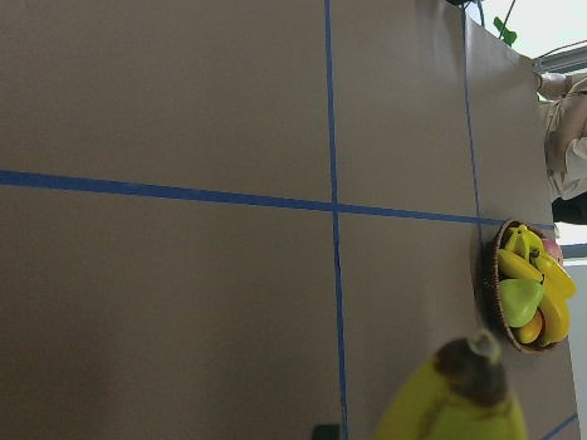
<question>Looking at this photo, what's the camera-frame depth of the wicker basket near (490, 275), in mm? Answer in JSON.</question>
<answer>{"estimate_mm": 961}</answer>
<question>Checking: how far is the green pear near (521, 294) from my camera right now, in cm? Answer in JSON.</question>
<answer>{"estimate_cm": 94}</answer>
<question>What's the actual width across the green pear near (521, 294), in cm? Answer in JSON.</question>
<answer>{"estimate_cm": 6}</answer>
